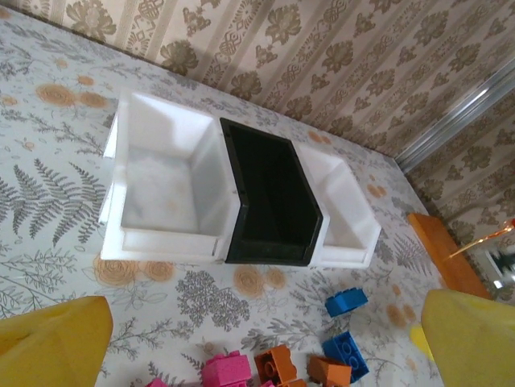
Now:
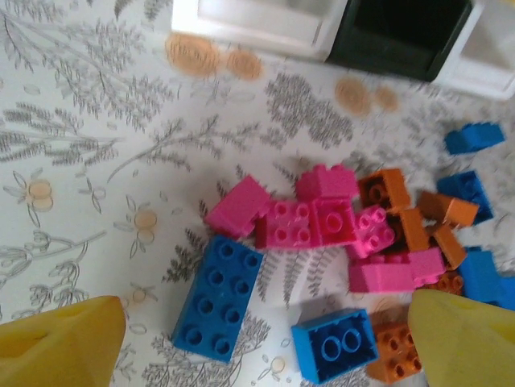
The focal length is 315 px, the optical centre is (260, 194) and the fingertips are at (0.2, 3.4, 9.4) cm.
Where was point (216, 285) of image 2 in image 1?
out of view
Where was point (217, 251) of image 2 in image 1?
out of view
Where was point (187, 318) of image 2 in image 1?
out of view
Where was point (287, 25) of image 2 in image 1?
[191, 245]
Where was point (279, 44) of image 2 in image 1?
[186, 258]
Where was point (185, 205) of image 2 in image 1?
out of view
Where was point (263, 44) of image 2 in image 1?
[174, 259]
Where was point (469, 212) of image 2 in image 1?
[344, 374]
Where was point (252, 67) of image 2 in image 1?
[165, 269]
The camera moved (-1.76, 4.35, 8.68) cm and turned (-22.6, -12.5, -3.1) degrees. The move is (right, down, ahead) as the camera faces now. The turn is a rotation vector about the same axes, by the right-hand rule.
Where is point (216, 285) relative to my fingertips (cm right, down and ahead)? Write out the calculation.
Match in image 1: out of view, so can't triangulate
Estimated depth ≈ 17.1 cm
Right of the camera = (x - centre x) * depth / focal length = (216 - 260) * 17.1 / 315 = -2.4 cm
Down from the camera = (y - centre y) * depth / focal length = (285 - 194) * 17.1 / 315 = 4.9 cm
From the fingertips = (right, down, depth) - fingertips = (-2.4, 4.9, 17.1) - (0.2, 3.4, 9.4) = (-2.6, 1.5, 7.7) cm
Between the fingers? no
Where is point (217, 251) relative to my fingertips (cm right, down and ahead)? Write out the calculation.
Match in image 1: out of view, so can't triangulate
Estimated depth ≈ 17.8 cm
Right of the camera = (x - centre x) * depth / focal length = (217 - 260) * 17.8 / 315 = -2.4 cm
Down from the camera = (y - centre y) * depth / focal length = (251 - 194) * 17.8 / 315 = 3.2 cm
From the fingertips = (right, down, depth) - fingertips = (-2.4, 3.2, 17.8) - (0.2, 3.4, 9.4) = (-2.6, -0.2, 8.4) cm
Between the fingers? no
